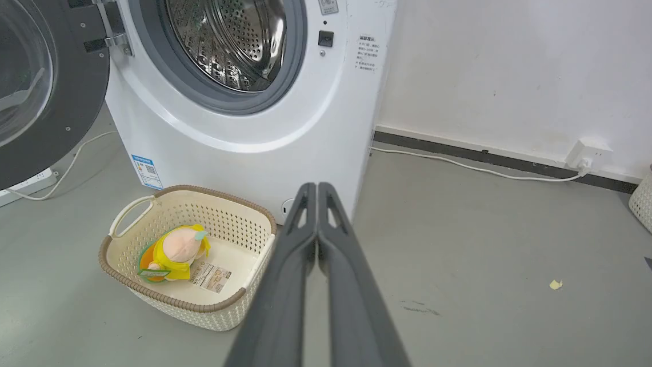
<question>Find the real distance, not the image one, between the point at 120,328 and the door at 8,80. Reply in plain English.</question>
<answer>The distance is about 47.8 cm.</answer>
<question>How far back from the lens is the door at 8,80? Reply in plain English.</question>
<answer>It's about 38.7 cm away.</answer>
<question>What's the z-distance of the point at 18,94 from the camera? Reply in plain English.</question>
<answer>That's 40.4 cm.</answer>
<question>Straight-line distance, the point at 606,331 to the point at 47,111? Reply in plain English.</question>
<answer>The distance is about 118.8 cm.</answer>
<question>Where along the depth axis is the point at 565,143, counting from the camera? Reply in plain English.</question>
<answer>It's 94.1 cm away.</answer>
